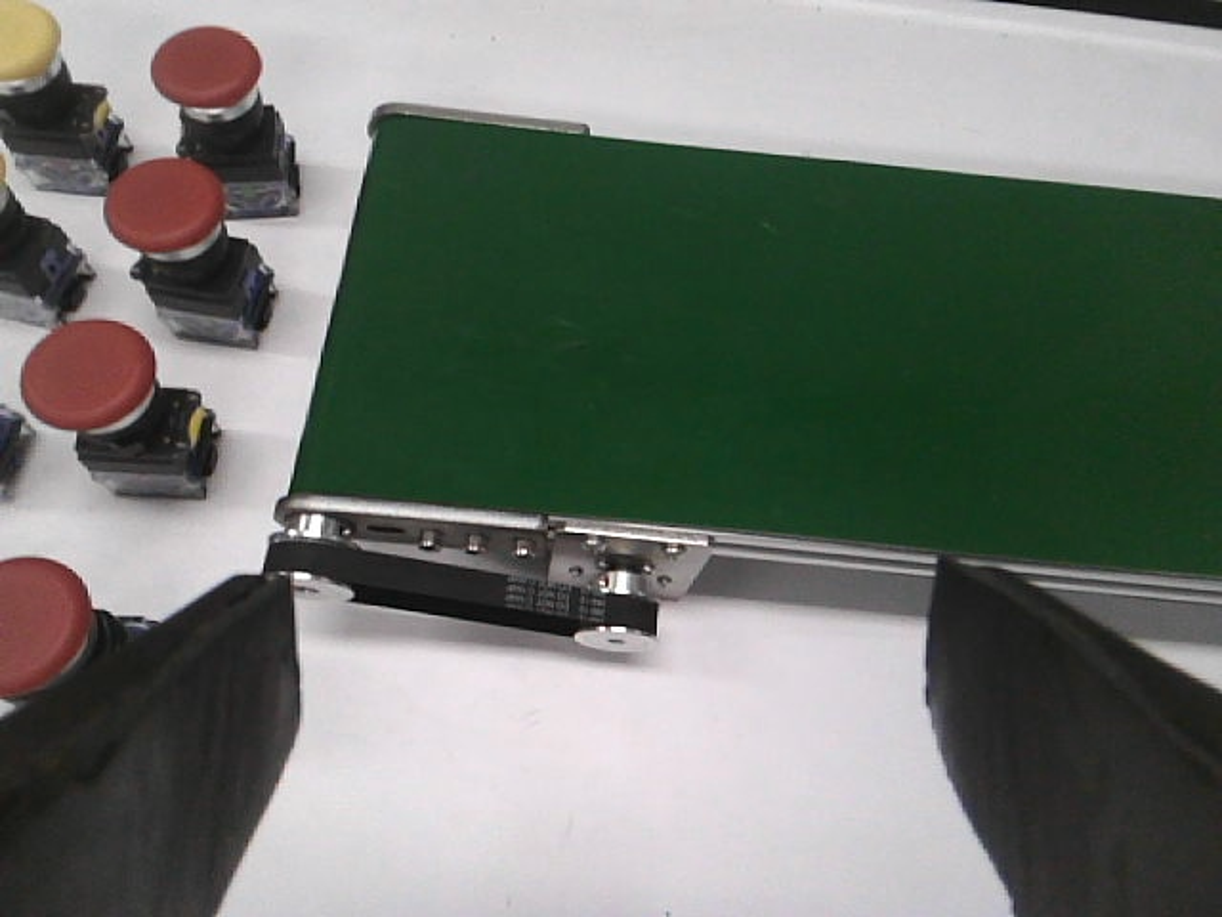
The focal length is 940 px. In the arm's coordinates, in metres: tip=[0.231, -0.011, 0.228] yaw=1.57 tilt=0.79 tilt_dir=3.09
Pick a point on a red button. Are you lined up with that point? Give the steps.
Red button: pixel (90, 371)
Going straight down, the gripper lands at: (552, 795)
Gap right in the image ≈ -0.146 m
Gap up in the image ≈ 0.111 m
Image right, in the arm's axes = (cos(yaw), sin(yaw)) = (cos(1.57), sin(1.57)) = (0.001, 1.000)
Image up, in the arm's axes = (-sin(yaw), cos(yaw)) = (-1.000, 0.001)
Move = gap right × image right + gap up × image up = -0.146 × (0.001, 1.000) + 0.111 × (-1.000, 0.001) = (-0.111, -0.146) m
Goal = tip + move = (0.231, -0.011) + (-0.111, -0.146) = (0.120, -0.157) m
Distance to move = √((-0.111)² + (-0.146)²) = 0.183 m
Lined up (within 0.02 m)? 0.183 ≥ 0.02, so no
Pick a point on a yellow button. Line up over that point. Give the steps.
Yellow button: pixel (23, 37)
Going straight down, the gripper lands at: (552, 795)
Gap right in the image ≈ -0.202 m
Gap up in the image ≈ 0.244 m
Image right, in the arm's axes = (cos(yaw), sin(yaw)) = (cos(1.57), sin(1.57)) = (0.001, 1.000)
Image up, in the arm's axes = (-sin(yaw), cos(yaw)) = (-1.000, 0.001)
Move = gap right × image right + gap up × image up = -0.202 × (0.001, 1.000) + 0.244 × (-1.000, 0.001) = (-0.244, -0.202) m
Goal = tip + move = (0.231, -0.011) + (-0.244, -0.202) = (-0.013, -0.213) m
Distance to move = √((-0.244)² + (-0.202)²) = 0.317 m
Lined up before moving (within 0.02 m)? 0.317 ≥ 0.02, so no
